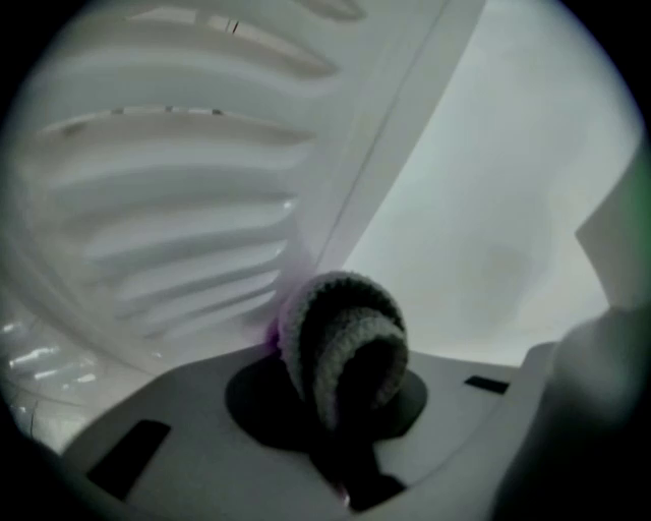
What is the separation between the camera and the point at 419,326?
1.028ft

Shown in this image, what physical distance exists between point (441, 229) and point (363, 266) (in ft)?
0.671

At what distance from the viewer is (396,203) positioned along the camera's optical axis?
290 mm

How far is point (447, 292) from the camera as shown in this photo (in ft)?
0.841

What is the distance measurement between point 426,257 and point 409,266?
0.137ft

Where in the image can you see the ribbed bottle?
(154,205)

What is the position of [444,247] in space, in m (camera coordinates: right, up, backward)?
(0.224, 0.023, -0.245)

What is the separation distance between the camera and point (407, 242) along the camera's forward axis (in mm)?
296

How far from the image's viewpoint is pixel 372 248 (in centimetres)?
36.1

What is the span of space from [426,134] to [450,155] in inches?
2.31

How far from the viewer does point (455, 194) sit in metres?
0.207

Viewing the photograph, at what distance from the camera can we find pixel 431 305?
11.21 inches

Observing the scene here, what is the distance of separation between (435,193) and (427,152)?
0.080 metres

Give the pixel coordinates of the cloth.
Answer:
(341, 347)

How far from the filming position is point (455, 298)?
24.6 cm

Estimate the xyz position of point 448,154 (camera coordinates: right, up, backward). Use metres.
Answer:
(0.215, 0.185, -0.192)
